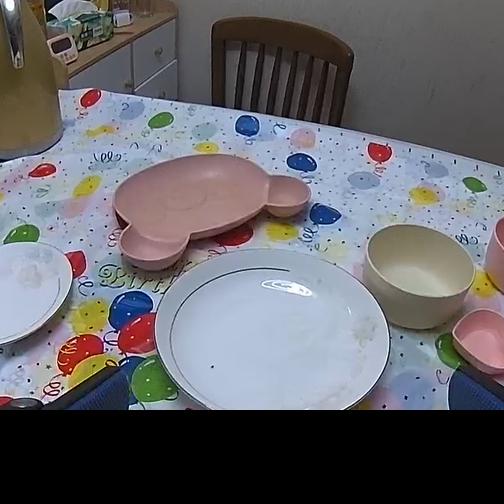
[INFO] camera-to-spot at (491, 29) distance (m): 1.21
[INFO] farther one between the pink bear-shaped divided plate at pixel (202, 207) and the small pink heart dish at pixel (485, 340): pink bear-shaped divided plate
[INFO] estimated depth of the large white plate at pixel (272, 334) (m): 0.44
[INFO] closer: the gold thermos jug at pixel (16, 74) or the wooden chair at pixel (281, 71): gold thermos jug
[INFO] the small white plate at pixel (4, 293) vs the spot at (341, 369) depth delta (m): 0.06
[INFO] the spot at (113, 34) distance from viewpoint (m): 1.17
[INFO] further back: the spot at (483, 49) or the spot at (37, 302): spot at (483, 49)
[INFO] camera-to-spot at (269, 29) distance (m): 1.34
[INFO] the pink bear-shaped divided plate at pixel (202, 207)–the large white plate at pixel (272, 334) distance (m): 0.21
